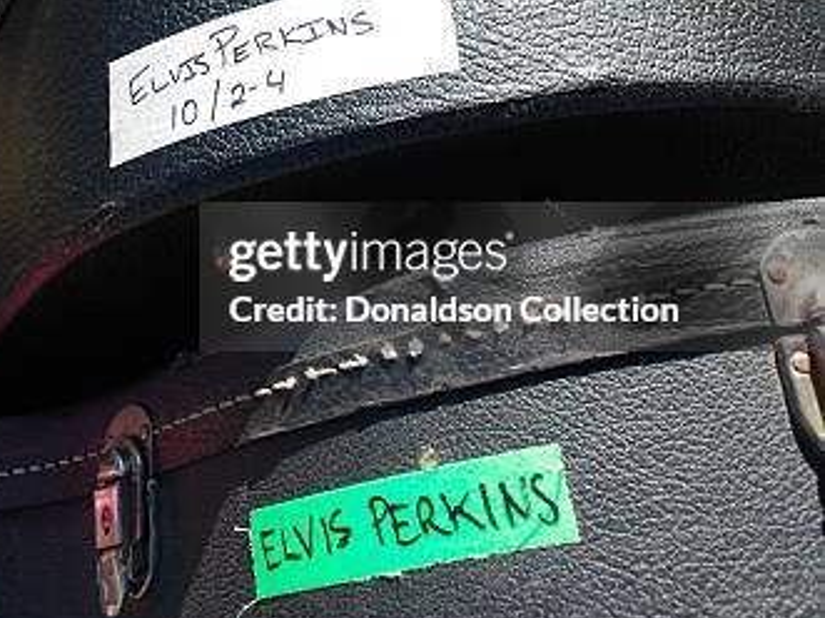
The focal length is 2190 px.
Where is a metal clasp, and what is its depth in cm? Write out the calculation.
Position in the image: (125, 512)
Edges: (115, 614), (130, 407)
Apparent size = sqrt((130 - 115)**2 + (614 - 407)**2) = 208 px
Physical size ~ 7.5 cm
Distance = focal length * physical size / apparent size = 2190 * 7.5 / 208 = 79.0 cm
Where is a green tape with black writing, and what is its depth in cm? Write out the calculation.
Position in the image: (414, 522)
Edges: (252, 554), (569, 492)
Apparent size = sqrt((569 - 252)**2 + (554 - 492)**2) = 323 px
Physical size ~ 10.7 cm
Distance = focal length * physical size / apparent size = 2190 * 10.7 / 323 = 72.5 cm
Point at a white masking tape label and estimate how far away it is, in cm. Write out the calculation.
Position in the image: (282, 58)
Edges: (110, 110), (449, 6)
Apparent size = sqrt((449 - 110)**2 + (110 - 6)**2) = 355 px
Physical size ~ 11.7 cm
Distance = focal length * physical size / apparent size = 2190 * 11.7 / 355 = 72.2 cm
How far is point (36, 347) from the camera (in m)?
0.862
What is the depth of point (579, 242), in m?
0.747
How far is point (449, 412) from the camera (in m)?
0.733
